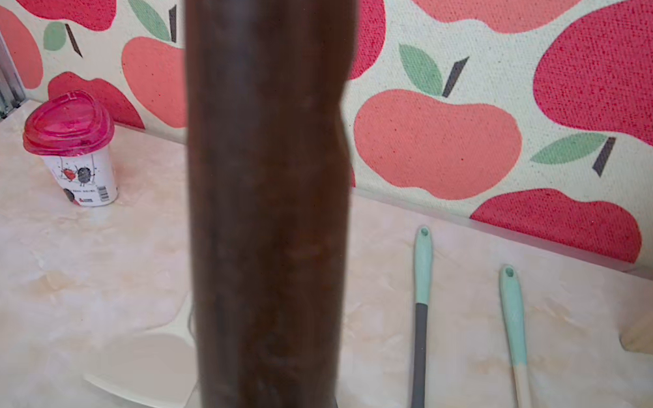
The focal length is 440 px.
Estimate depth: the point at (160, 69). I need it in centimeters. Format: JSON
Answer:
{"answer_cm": 57.8}
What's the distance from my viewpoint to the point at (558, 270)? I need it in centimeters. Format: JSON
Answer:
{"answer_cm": 53.0}
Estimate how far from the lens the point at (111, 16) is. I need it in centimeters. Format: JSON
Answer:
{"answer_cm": 54.7}
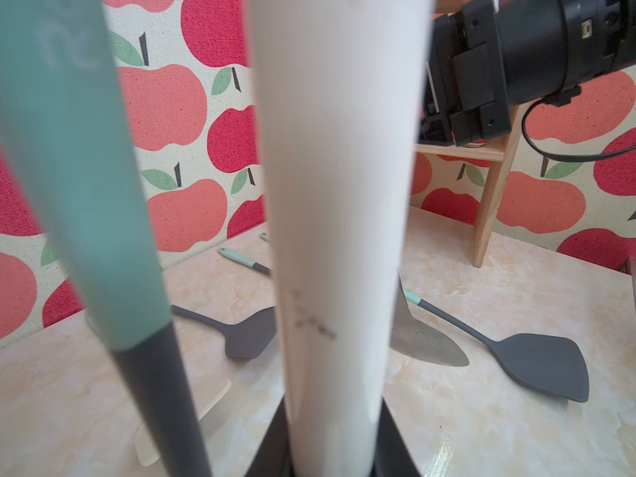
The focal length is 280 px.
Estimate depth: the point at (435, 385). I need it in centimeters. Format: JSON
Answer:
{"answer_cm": 35.8}
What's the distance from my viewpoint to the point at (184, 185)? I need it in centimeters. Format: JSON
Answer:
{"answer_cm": 58.2}
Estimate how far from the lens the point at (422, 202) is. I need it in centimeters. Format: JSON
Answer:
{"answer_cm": 82.2}
